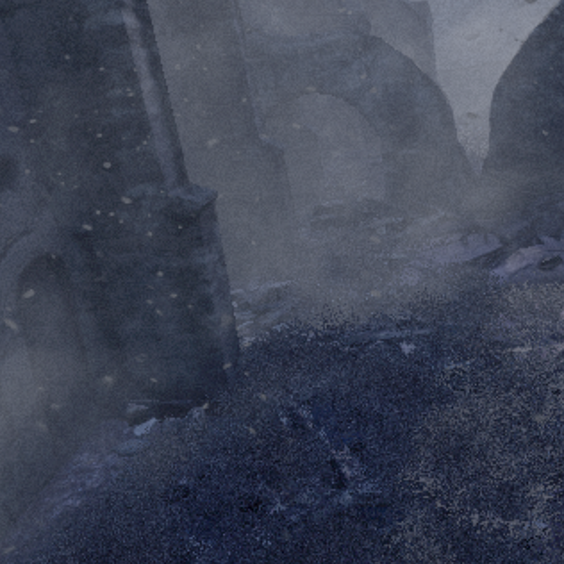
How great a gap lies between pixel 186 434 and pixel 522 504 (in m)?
2.76

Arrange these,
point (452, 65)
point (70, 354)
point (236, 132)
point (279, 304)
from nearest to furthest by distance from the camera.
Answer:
point (70, 354), point (279, 304), point (236, 132), point (452, 65)

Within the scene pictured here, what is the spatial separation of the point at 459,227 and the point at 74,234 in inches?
247

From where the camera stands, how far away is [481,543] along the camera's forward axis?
3.54 m

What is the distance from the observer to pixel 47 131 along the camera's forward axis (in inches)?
207

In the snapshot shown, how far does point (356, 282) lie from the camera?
27.1 ft

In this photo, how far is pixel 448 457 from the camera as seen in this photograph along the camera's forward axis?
4.29 m

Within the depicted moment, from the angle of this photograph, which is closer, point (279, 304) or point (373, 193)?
point (279, 304)

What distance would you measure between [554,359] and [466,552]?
99.6 inches

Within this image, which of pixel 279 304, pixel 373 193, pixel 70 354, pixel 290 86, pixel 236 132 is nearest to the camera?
pixel 70 354

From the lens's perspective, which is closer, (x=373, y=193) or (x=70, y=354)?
(x=70, y=354)

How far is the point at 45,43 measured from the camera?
4.95 meters

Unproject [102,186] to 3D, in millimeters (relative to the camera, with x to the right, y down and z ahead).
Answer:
(-1731, -946, 5367)

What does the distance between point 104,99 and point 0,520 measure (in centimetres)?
363

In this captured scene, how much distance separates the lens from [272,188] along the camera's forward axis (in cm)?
946

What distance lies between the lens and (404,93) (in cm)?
1090

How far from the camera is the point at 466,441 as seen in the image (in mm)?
4281

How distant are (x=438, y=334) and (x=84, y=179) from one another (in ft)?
13.4

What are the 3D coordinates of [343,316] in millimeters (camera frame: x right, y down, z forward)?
(715, 358, 6851)

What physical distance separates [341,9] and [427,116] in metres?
11.2

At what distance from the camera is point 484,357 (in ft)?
18.2

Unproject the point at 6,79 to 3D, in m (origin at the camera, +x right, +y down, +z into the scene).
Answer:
(-2.54, -1.88, 4.98)

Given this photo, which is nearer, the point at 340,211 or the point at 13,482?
the point at 13,482
